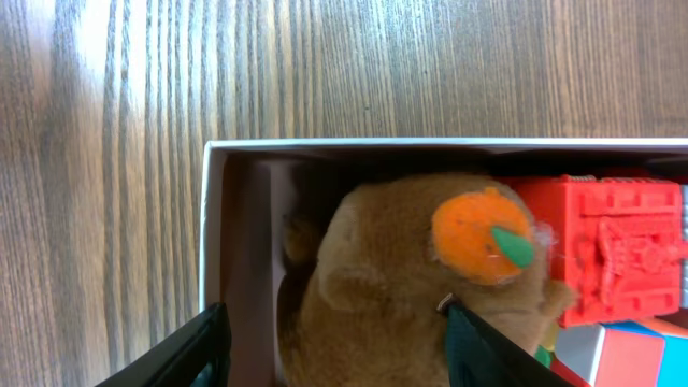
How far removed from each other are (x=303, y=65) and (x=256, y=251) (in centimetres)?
9.8

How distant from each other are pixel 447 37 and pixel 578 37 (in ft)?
0.230

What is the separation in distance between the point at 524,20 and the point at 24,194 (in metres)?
0.276

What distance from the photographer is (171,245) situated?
18.1 centimetres

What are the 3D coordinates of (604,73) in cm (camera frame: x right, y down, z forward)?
(14.0, -6.3, 18.3)

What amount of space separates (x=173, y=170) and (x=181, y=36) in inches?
2.73

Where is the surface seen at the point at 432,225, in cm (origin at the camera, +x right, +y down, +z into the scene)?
(2.6, 0.9, 10.0)

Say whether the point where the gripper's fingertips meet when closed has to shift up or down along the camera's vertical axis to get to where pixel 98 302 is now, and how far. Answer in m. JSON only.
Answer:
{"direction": "down", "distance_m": 0.023}

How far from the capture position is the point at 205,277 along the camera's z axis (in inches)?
3.76

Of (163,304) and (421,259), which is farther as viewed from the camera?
(163,304)

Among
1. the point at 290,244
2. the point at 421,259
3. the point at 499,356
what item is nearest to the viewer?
the point at 499,356

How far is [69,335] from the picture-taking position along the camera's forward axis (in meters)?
0.182

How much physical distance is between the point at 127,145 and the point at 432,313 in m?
0.169

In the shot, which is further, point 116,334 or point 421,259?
point 116,334

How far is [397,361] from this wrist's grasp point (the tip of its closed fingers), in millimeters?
22

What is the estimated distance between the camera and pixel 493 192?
10.1 centimetres

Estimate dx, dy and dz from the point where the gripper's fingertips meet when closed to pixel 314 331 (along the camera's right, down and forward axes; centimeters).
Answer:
(-0.8, 0.8, 1.2)

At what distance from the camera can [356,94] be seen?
0.593 ft

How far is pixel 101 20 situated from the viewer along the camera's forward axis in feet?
0.582

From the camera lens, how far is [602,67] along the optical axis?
0.602 ft

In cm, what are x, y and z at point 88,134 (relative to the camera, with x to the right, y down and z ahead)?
(-13.0, -3.0, 17.9)

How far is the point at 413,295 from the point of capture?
0.099 m

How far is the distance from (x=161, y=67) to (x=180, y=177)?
0.190 ft

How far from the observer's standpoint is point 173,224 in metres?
0.181

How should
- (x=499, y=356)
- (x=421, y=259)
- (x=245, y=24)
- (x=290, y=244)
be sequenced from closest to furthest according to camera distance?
(x=499, y=356) → (x=421, y=259) → (x=290, y=244) → (x=245, y=24)

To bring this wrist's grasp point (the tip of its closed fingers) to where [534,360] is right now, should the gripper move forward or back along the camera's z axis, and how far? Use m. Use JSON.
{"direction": "back", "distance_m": 0.031}
